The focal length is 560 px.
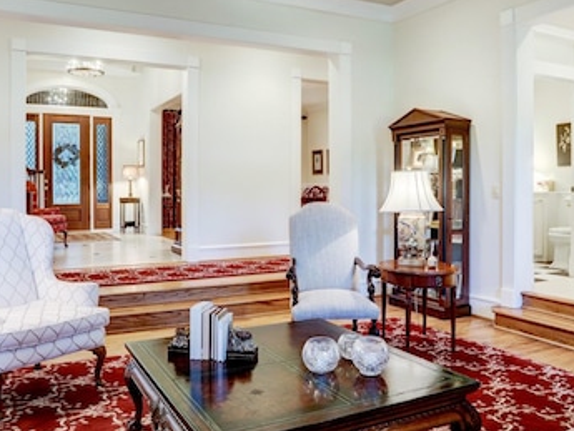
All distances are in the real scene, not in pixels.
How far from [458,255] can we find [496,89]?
1.54m

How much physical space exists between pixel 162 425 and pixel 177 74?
24.1ft

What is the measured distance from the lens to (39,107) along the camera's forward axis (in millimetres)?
10888

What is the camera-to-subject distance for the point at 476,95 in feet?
16.6

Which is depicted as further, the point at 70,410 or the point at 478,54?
the point at 478,54

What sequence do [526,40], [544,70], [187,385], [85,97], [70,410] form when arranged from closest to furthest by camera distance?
[187,385] < [70,410] < [526,40] < [544,70] < [85,97]

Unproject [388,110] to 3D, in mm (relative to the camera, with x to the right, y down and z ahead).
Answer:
(1105, -1143, 6011)

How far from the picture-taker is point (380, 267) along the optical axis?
417 cm

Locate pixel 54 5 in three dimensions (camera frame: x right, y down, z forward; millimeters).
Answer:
(-1857, -1676, 4421)

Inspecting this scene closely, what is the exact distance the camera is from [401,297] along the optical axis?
5.39 metres

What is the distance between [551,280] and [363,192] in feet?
7.07

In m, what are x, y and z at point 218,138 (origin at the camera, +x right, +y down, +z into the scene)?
(-0.83, -0.94, 6.83)

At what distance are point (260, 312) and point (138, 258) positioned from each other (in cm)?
246

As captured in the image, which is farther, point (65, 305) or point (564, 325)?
point (564, 325)

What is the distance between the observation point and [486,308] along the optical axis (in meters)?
5.05

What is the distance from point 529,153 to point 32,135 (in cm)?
936

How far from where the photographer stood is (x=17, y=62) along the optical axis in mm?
5786

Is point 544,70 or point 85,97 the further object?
point 85,97

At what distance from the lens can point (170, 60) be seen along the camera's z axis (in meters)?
6.54

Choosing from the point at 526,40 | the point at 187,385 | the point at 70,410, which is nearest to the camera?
the point at 187,385

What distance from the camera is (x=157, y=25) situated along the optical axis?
4797 millimetres

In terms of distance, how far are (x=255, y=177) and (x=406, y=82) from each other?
2.29m

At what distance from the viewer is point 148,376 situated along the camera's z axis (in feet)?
7.59
